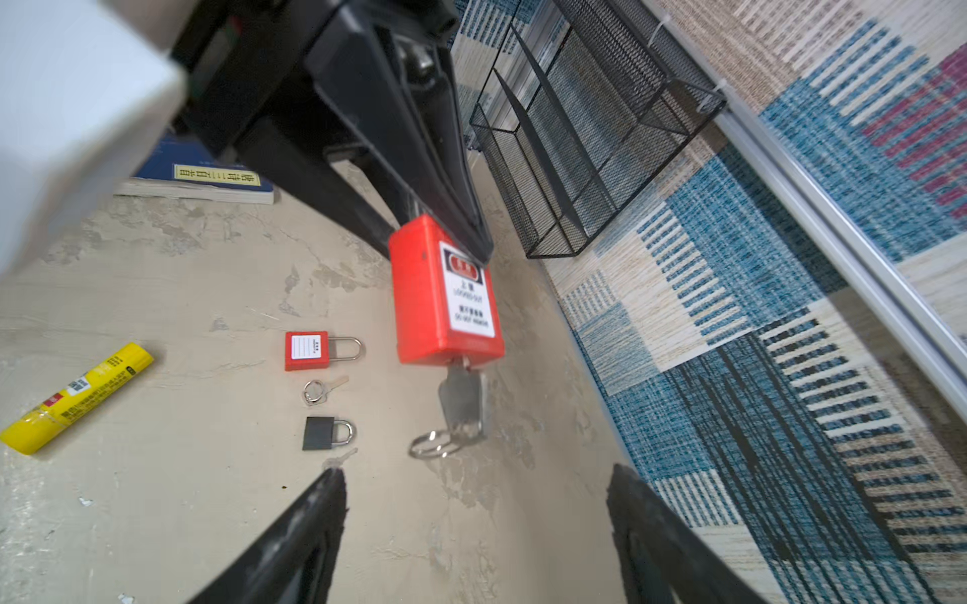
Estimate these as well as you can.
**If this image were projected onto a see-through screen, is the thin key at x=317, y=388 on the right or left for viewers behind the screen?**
right

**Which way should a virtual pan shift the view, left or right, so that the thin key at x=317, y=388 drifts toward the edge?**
right

